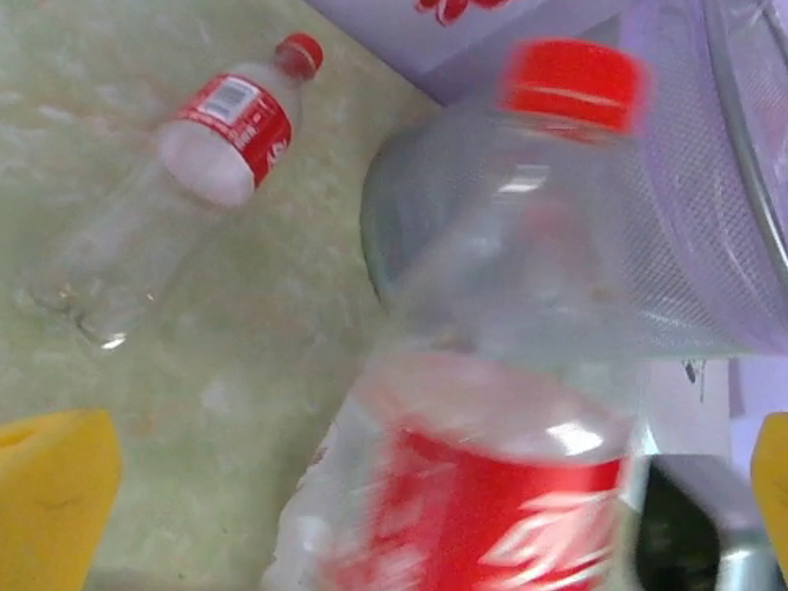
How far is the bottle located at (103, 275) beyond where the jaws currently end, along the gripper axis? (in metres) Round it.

about 0.20 metres

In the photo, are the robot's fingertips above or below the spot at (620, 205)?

below

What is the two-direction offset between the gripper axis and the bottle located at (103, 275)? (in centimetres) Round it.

left: 17 centimetres; down: 12 centimetres

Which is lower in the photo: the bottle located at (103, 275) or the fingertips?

the fingertips

